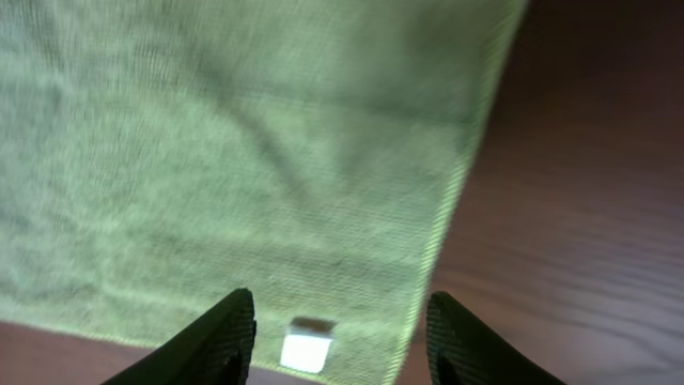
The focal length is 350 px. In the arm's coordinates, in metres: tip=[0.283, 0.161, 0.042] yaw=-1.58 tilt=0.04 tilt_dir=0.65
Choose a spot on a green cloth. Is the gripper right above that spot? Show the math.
Green cloth: pixel (241, 134)
Spot straight below the gripper: (342, 223)
Error right in the picture ≈ -0.038 m
Error up in the picture ≈ 0.038 m
Picture right, in the arm's axes = (cos(yaw), sin(yaw)) = (cos(-1.58), sin(-1.58)) = (-0.009, -1.000)
Picture up, in the arm's axes = (-sin(yaw), cos(yaw)) = (1.000, -0.009)
Move = error right · picture right + error up · picture up = -0.038 · (-0.009, -1.000) + 0.038 · (1.000, -0.009) = (0.038, 0.038) m
Goal = tip + move = (0.283, 0.161) + (0.038, 0.038) = (0.321, 0.199) m
Distance to move = √(0.038² + 0.038²) = 0.054 m
Lined up (within 0.02 m)? 0.054 ≥ 0.02, so no
